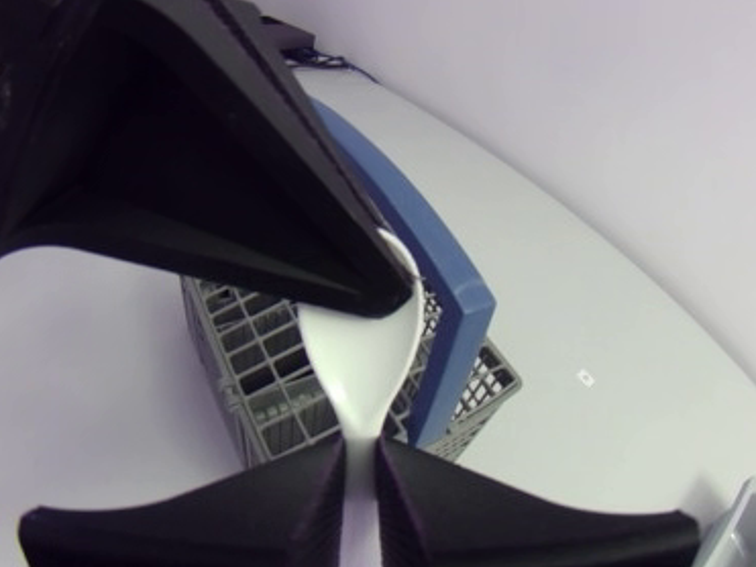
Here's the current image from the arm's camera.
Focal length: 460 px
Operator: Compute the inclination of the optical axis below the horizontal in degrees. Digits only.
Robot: 43
